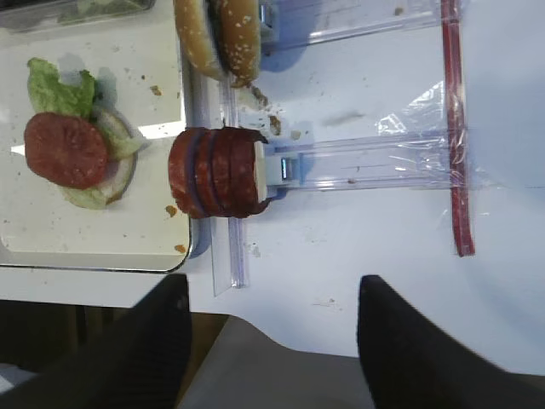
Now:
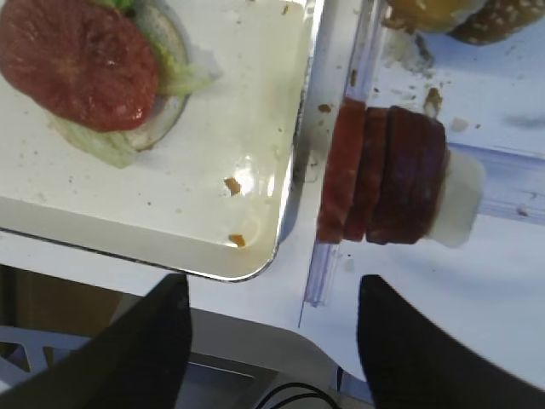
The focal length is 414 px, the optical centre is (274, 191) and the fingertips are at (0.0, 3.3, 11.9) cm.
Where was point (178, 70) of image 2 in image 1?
[117, 142]
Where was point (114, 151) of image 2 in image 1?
[90, 199]
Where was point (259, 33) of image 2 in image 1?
[167, 112]
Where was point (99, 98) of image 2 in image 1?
[78, 168]
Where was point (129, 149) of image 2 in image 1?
[101, 198]
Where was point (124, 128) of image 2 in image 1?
[93, 182]
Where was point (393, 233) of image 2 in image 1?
[234, 201]
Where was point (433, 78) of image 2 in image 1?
[271, 110]
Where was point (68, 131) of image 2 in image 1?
[68, 195]
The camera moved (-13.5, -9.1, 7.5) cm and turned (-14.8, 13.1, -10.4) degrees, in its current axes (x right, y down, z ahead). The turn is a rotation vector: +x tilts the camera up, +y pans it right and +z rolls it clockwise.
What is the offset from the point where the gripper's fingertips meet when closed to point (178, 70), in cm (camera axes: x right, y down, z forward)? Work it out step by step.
Match in image 1: (117, 142)
Lens distortion: small
Without the rotation = (117, 142) rotated by (14.8, -13.1, 10.4) degrees = (2, -31)
Parallax in x = 2 - 178 = -176 px
Pixels from centre = 2 - 274 = -272 px
Depth = (focal length * move right - pixels from centre * move ahead) / parallax = (414 * (-13.5) - (-272) * 7.5) / (-176) = (-5589 - (-2040)) / (-176) = -3549 / (-176) = 20.2 cm
Right of the camera = (x - centre x) * depth / focal length = (178 - 274) * 20.2 / 414 = -4.7 cm
Down from the camera = (y - centre y) * depth / focal length = (70 - 191) * 20.2 / 414 = -5.9 cm
From the fingertips = (right, down, depth) - fingertips = (-4.7, -5.9, 20.2) - (0.0, 3.3, 11.9) = (-4.7, -9.2, 8.3) cm
Between the fingers? no
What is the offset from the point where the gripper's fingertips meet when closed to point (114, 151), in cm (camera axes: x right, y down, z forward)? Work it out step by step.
Match in image 1: (90, 199)
Lens distortion: small
Without the rotation = (90, 199) rotated by (14.8, -13.1, 10.4) degrees = (-38, 33)
Parallax in x = -38 - 114 = -152 px
Pixels from centre = -38 - 274 = -312 px
Depth = (focal length * move right - pixels from centre * move ahead) / parallax = (414 * (-13.5) - (-312) * 7.5) / (-152) = (-5589 - (-2340)) / (-152) = -3249 / (-152) = 21.4 cm
Right of the camera = (x - centre x) * depth / focal length = (114 - 274) * 21.4 / 414 = -8.3 cm
Down from the camera = (y - centre y) * depth / focal length = (151 - 191) * 21.4 / 414 = -2.1 cm
From the fingertips = (right, down, depth) - fingertips = (-8.3, -2.1, 21.4) - (0.0, 3.3, 11.9) = (-8.3, -5.4, 9.5) cm
Between the fingers? no
